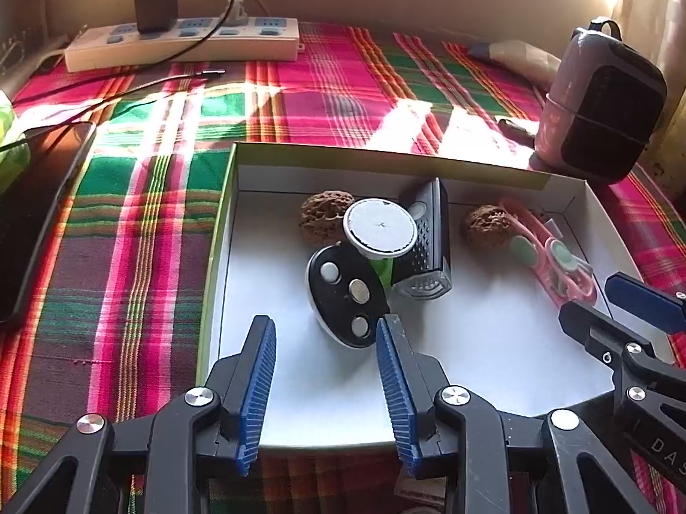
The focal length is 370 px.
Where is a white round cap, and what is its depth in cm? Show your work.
Location: (380, 229)
Endpoints: (343, 229), (417, 229)
Span in pixels = 417 - 343 = 74 px
Actual span ≈ 3.4 cm
Distance = focal length × actual span / span in pixels = 370 × 3.4 / 74 = 17.0 cm
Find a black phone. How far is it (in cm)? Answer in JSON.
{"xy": [17, 226], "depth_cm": 16.6}
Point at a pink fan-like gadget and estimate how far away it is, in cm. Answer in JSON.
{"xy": [553, 256], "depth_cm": 18.5}
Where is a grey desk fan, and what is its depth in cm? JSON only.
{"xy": [601, 106], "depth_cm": 22.3}
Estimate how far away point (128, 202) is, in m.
0.196
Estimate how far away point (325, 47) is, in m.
0.383
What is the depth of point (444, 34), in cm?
48.8
